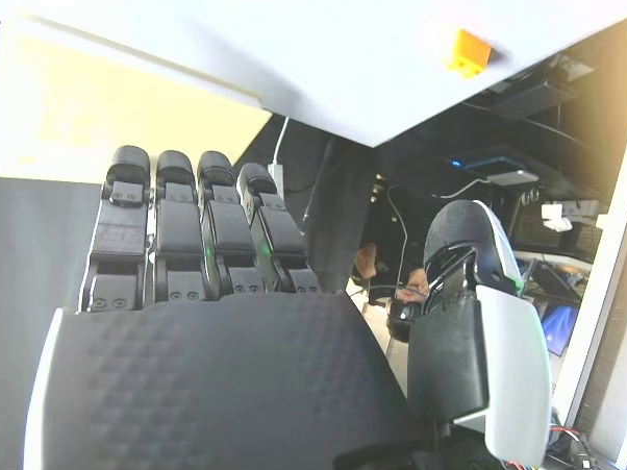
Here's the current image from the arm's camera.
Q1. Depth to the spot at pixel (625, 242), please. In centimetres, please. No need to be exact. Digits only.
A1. 35

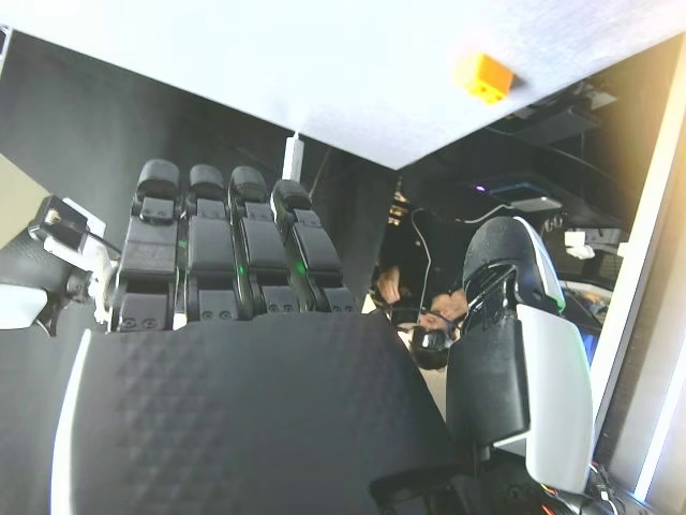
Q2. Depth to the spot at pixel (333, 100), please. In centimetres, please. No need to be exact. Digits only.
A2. 37

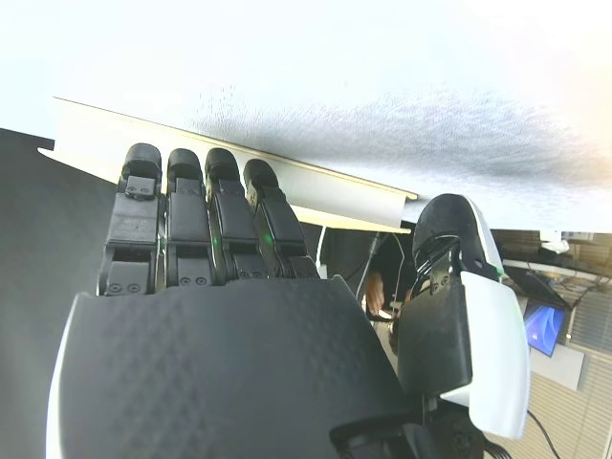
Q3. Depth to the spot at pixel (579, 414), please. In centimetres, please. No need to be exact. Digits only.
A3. 163

